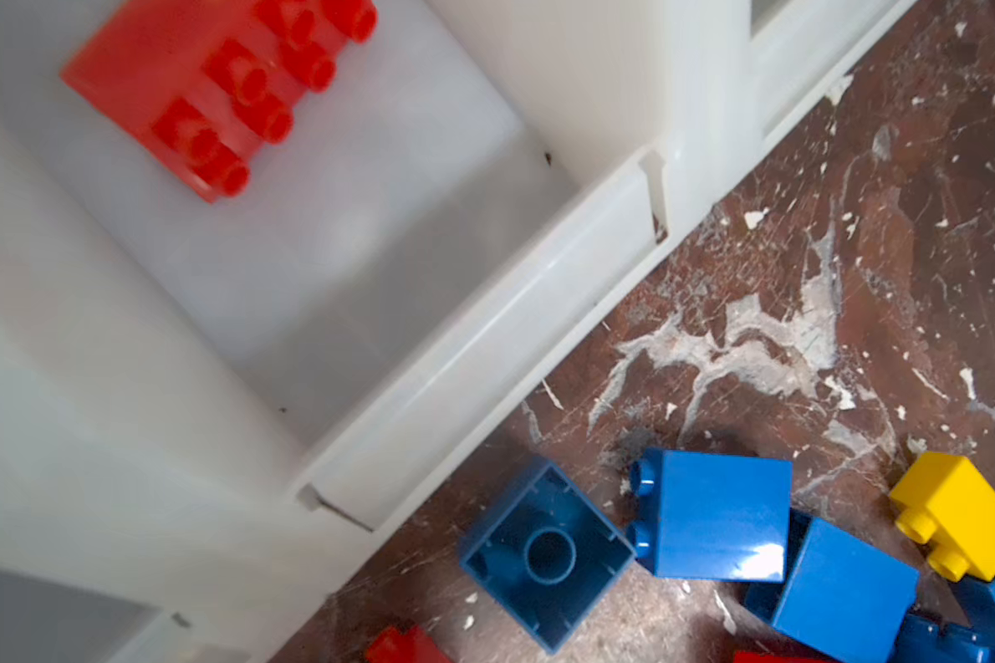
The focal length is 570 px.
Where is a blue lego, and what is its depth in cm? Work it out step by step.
Position in the image: (843, 600)
Endpoints: (807, 644), (862, 542)
Size in the image = sqrt((862 - 807)^2 + (644 - 542)^2) = 116 px
Actual size ≈ 3.1 cm
Depth = focal length * actual size / size in the image = 570 * 3.1 / 116 = 15.2 cm
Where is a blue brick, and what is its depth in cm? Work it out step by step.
Position in the image: (709, 530)
Endpoints: (638, 511), (787, 524)
Size in the image = sqrt((787 - 638)^2 + (524 - 511)^2) = 150 px
Actual size ≈ 4.1 cm
Depth = focal length * actual size / size in the image = 570 * 4.1 / 150 = 15.6 cm
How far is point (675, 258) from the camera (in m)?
0.168
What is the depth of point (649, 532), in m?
0.155
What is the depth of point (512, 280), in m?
0.114
